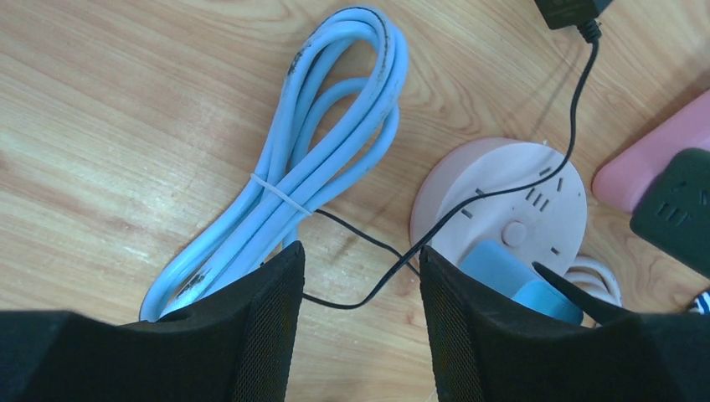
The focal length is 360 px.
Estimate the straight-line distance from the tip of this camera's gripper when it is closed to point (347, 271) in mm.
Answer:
66

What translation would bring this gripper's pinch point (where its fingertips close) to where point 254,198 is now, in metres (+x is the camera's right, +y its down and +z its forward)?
(-0.049, -0.021, 0.019)

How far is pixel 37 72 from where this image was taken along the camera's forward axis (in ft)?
0.493

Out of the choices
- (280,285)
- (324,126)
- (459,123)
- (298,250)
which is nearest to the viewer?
(280,285)

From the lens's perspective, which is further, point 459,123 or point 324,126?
point 459,123

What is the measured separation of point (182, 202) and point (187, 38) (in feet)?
0.250

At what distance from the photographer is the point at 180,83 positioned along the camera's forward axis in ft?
0.542

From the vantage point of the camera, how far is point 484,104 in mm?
207

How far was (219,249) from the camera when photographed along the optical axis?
15.4 cm

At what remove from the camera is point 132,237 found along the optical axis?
176mm

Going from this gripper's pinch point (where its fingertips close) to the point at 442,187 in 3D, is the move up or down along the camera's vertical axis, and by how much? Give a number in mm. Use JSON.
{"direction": "up", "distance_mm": 28}

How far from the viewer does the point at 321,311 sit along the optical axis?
21.3 cm

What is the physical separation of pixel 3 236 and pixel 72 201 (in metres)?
0.032

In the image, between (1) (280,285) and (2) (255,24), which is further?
(2) (255,24)

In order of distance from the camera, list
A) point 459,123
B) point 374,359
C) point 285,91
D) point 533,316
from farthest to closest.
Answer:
1. point 374,359
2. point 459,123
3. point 285,91
4. point 533,316

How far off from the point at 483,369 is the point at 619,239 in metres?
0.256

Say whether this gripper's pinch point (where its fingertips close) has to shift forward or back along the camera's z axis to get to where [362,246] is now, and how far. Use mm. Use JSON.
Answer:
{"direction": "forward", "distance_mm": 60}

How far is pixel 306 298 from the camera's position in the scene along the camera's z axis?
0.683ft

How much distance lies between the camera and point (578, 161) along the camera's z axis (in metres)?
0.235

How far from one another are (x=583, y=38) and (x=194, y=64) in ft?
0.714

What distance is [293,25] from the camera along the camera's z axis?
171mm

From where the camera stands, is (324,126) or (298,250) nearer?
(298,250)

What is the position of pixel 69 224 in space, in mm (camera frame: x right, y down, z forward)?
(-137, 9, 167)

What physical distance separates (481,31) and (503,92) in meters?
0.036

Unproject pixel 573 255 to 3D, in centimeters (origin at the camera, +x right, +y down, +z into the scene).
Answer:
(12.7, 3.1, 21.5)

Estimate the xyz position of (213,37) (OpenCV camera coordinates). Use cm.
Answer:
(-6.7, -7.6, 16.4)

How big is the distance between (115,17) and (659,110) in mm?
320
